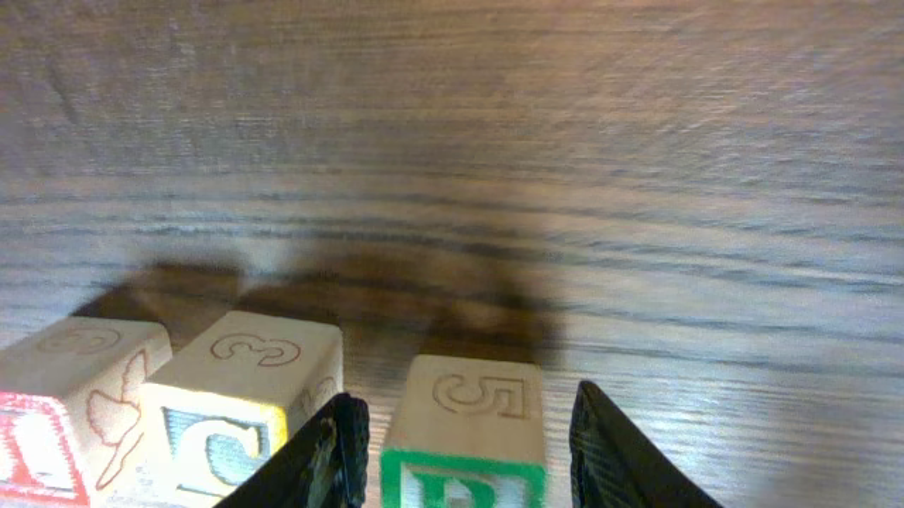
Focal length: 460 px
(1) What left-right shift would put the TCP in line with the cube @ 462,459, in centimetres?
Solution: Should be 0.3 cm right.
